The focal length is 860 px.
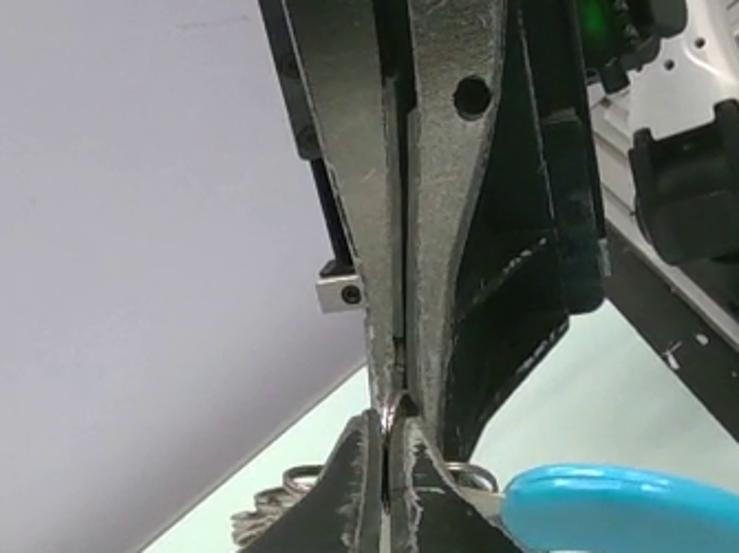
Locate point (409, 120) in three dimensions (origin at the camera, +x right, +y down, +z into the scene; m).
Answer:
(0.009, -0.035, 0.197)

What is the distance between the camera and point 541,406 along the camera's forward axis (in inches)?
24.39

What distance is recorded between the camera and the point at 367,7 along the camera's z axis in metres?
0.20

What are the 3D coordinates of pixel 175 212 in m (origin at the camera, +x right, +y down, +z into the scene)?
(-0.167, -0.054, 0.756)

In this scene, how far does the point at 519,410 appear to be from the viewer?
0.63m

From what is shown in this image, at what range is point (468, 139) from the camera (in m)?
0.19

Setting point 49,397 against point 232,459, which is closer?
point 49,397

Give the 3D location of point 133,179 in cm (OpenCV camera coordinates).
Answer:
(-19.7, -8.0, 73.3)

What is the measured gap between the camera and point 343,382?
2.729 ft

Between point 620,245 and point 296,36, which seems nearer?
point 296,36

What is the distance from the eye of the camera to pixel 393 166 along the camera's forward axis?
0.634 ft

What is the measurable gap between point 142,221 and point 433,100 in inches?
23.61

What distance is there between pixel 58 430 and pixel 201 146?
0.32m

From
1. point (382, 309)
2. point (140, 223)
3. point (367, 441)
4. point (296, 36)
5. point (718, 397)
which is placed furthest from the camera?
point (140, 223)

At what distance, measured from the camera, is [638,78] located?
1.560ft

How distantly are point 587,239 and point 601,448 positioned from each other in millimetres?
376

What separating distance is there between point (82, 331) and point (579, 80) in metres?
0.66

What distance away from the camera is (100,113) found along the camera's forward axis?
700 mm

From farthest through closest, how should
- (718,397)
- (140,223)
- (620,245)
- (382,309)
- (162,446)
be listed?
(162,446), (140,223), (620,245), (718,397), (382,309)

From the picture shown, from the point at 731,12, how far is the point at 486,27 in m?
0.65

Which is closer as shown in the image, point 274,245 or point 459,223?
point 459,223

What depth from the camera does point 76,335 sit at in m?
0.79

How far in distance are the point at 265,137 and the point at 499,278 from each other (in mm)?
560
